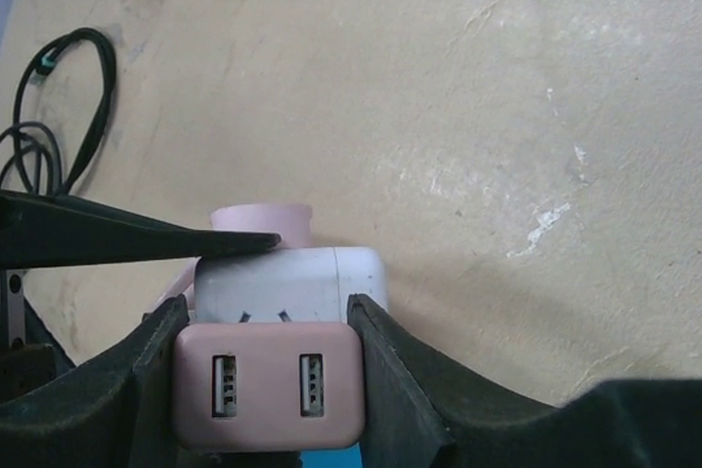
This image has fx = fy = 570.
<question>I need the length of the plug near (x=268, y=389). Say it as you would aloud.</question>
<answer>four centimetres</answer>
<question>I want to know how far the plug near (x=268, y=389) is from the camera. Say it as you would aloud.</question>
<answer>eleven centimetres</answer>
